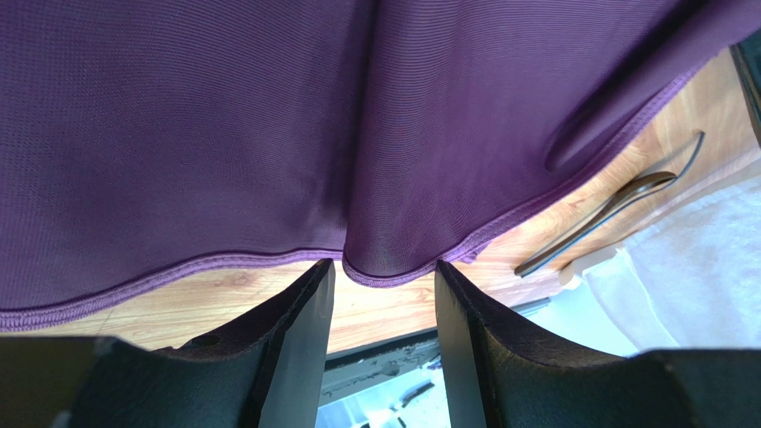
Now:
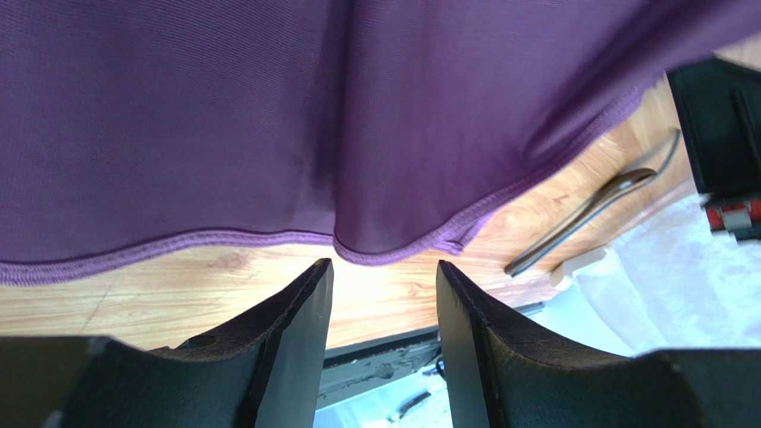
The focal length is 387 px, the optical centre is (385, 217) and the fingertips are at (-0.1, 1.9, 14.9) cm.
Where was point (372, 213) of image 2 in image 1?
[385, 234]
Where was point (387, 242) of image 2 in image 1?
[400, 265]
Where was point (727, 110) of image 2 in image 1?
out of view
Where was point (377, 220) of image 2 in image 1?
[390, 242]
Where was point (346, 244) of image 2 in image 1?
[357, 266]
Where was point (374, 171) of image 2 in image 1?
[390, 193]
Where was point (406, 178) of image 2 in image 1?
[423, 198]
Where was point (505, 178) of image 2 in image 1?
[526, 192]
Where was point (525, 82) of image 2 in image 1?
[550, 94]
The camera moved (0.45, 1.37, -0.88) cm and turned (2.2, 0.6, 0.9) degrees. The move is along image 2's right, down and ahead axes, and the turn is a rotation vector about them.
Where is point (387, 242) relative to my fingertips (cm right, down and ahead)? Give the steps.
Same point in image 1: (400, 265)
Lens distortion: small
Without the rotation = (400, 265) rotated by (-2.2, -0.6, -0.9) degrees = (397, 280)
Disparity in y = 280 − 242 = 38 px
Pixels from centre = 280 − 217 = 63 px
Depth = (focal length × move down − pixels from centre × move ahead) / disparity = (387 × 1.37 − 63 × (-0.88)) / 38 = (530.19 − (-55.44)) / 38 = 585.63 / 38 = 15.4 cm
Right of the camera = (x − centre x) × depth / focal length = (387 − 385) × 15.4 / 387 = 0.1 cm
Down from the camera = (y − centre y) × depth / focal length = (242 − 217) × 15.4 / 387 = 1.0 cm
Offset = (right, down, depth) − fingertips = (0.1, 1.0, 15.4) − (-0.1, 1.9, 14.9) = (0.2, -0.9, 0.5) cm
Is that point where the fingertips would close? maybe
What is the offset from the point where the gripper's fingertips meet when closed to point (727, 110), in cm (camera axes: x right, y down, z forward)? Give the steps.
Same point in image 1: out of view, so can't triangulate
Estimated depth ≈ 19.2 cm
Right of the camera ≈ 17.2 cm
Down from the camera ≈ -5.4 cm
Offset = (right, down, depth) − fingertips = (17.2, -5.4, 19.2) − (-0.1, 1.9, 14.9) = (17.3, -7.3, 4.3) cm
Is that point where the fingertips would close? no
